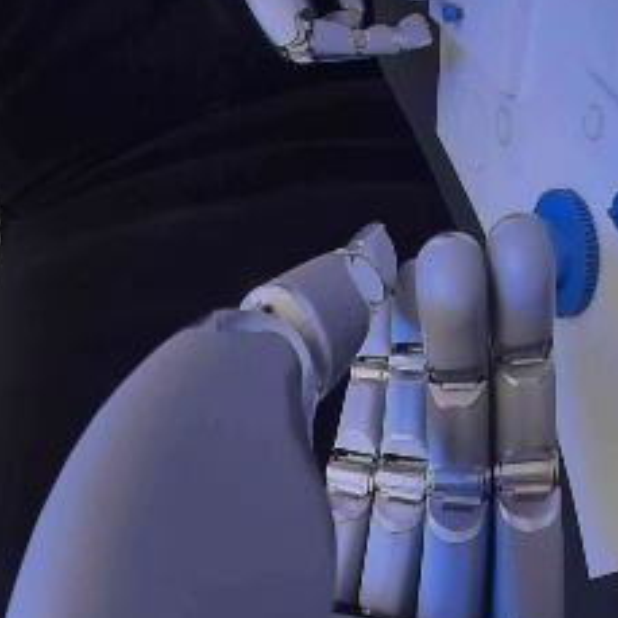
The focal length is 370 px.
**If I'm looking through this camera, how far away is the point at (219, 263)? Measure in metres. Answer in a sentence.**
The point at (219, 263) appears at a camera distance of 0.805 m.

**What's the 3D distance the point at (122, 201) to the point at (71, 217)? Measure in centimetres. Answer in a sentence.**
A string stretched from the point at (122, 201) to the point at (71, 217) would measure 24.2 cm.

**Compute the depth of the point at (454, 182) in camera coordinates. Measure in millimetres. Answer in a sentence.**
Relative to the camera, the point at (454, 182) sits at a depth of 422 mm.

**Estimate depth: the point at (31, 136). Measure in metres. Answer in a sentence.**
The z-distance from the camera to the point at (31, 136) is 1.089 m.

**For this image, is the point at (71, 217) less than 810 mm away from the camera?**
No

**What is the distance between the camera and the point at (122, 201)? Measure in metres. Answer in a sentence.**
The estimated depth of the point at (122, 201) from the camera is 1.002 m.

